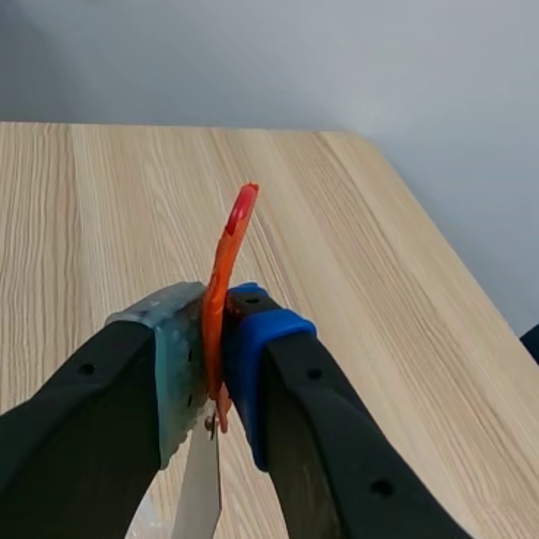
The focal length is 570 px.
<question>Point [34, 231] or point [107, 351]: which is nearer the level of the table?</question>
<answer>Point [34, 231].</answer>
